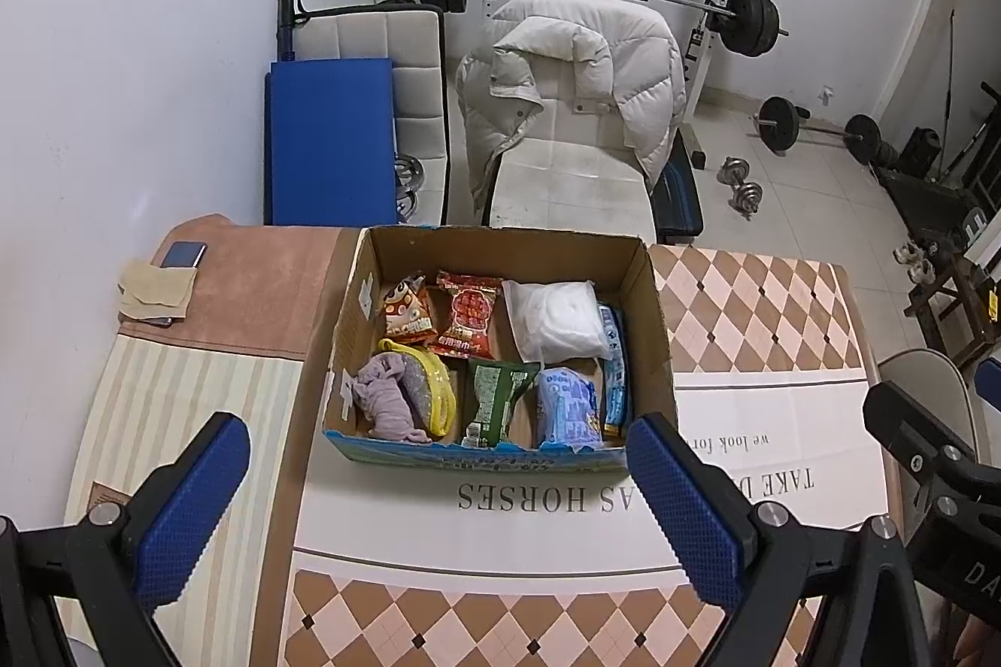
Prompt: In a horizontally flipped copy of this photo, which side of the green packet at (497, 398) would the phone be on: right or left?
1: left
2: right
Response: 2

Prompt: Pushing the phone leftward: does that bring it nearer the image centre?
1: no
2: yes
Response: 1

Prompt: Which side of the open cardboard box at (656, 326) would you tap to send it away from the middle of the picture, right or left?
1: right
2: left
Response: 2

